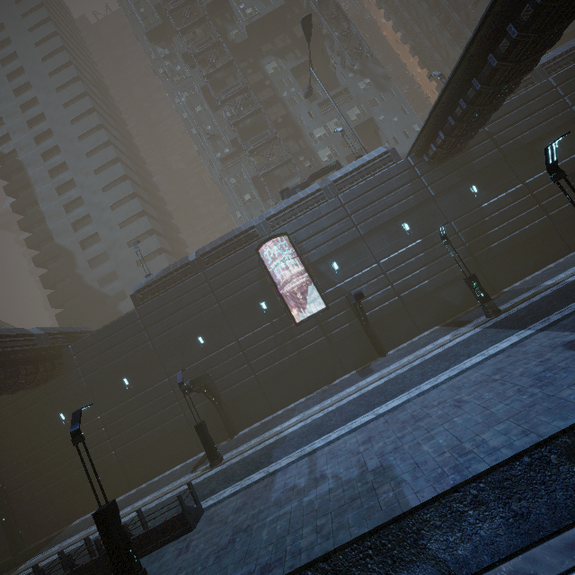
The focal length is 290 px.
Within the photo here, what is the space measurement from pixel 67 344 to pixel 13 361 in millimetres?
3741

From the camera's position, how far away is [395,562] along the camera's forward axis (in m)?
5.73

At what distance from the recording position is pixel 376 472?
791cm

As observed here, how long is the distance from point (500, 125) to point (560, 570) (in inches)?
1050

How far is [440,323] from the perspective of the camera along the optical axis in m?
20.4

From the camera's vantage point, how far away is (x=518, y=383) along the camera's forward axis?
8.42 meters

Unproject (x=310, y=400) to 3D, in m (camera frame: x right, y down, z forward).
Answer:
(1.52, 7.48, 19.06)

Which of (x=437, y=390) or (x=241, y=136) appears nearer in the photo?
(x=437, y=390)

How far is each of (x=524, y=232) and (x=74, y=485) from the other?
37782 millimetres

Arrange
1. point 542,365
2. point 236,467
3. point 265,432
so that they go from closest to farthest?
point 542,365
point 236,467
point 265,432

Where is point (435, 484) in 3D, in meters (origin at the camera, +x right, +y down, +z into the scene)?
(3.28, 4.38, 6.38)

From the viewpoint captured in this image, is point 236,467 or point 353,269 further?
point 353,269

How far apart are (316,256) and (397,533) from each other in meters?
17.4

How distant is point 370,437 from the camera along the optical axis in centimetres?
993

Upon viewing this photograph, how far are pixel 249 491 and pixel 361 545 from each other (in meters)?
6.08

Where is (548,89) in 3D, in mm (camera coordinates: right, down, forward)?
(19546, -14836, 21531)

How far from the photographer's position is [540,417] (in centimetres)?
666

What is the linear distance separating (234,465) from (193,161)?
250ft

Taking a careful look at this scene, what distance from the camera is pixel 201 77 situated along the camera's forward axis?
3906 cm

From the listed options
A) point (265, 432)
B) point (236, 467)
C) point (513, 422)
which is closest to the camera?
point (513, 422)

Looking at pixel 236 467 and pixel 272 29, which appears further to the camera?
pixel 272 29

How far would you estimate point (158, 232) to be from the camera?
133ft

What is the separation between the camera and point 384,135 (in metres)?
37.6
